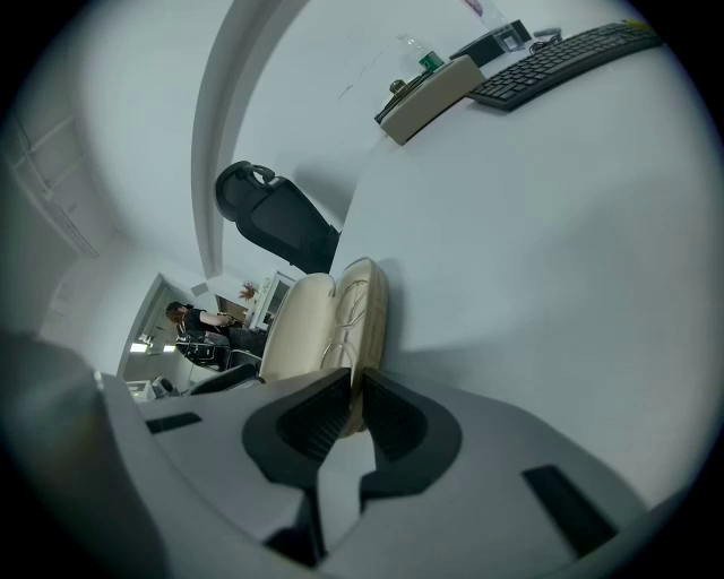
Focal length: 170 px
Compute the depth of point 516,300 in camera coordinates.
approximately 7.1 centimeters

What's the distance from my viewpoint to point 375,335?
approximately 12.3 centimeters

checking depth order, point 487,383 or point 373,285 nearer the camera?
point 487,383

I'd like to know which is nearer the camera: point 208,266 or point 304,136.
point 304,136

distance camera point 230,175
approximately 44.6 centimeters

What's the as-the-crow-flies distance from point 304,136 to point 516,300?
approximately 88.9 centimeters

